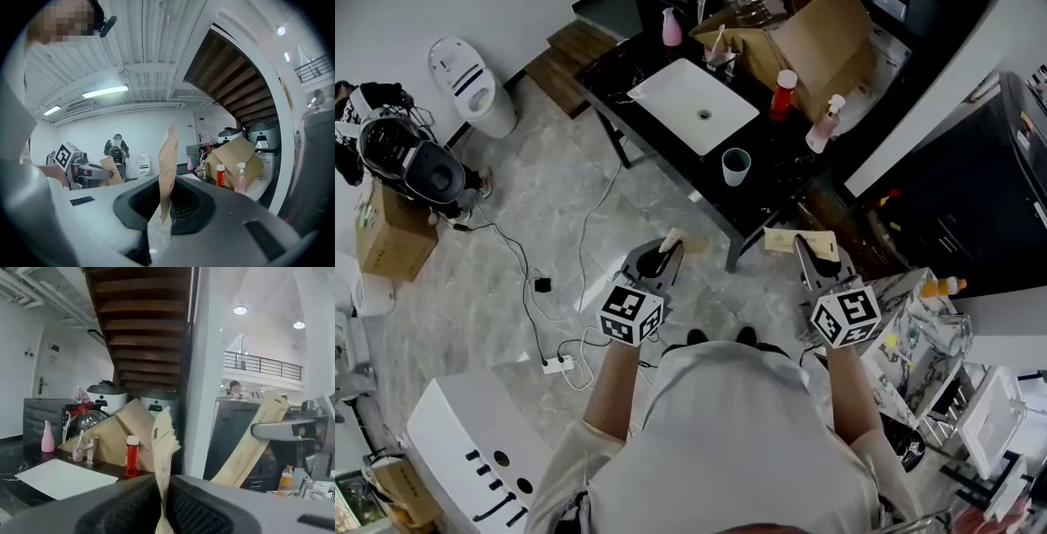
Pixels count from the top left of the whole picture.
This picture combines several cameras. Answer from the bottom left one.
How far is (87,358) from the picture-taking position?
3.664m

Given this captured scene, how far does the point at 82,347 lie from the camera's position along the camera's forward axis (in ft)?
11.170

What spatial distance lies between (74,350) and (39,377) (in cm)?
119.5

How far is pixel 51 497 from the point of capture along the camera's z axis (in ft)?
1.326

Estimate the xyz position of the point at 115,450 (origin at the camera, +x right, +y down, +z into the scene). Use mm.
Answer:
(-302, 295, 805)

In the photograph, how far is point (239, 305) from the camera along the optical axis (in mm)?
2547

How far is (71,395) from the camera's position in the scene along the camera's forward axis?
324.3 cm

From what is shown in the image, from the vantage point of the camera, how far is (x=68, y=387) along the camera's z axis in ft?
10.189

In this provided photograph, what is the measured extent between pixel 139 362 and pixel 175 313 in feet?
3.944

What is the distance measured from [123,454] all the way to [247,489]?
97.7 centimetres

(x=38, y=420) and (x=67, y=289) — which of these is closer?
(x=38, y=420)

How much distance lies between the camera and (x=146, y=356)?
2470 millimetres

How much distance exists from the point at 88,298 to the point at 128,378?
1.628m

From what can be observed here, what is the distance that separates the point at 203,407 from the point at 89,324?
3.046 metres

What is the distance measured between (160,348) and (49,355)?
2236mm

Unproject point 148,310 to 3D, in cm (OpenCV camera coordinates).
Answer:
(-23.7, -117.8, 176.6)

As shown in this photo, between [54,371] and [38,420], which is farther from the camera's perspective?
[54,371]

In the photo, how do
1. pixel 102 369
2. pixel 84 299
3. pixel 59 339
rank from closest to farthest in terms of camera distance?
pixel 84 299 → pixel 59 339 → pixel 102 369

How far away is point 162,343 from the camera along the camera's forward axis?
2.200 meters

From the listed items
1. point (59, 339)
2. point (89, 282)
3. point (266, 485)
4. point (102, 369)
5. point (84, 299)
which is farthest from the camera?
point (102, 369)

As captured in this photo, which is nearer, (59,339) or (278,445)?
(278,445)

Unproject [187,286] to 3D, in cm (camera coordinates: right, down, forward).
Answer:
(23.4, -133.2, 147.9)

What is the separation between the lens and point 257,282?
2.016 m
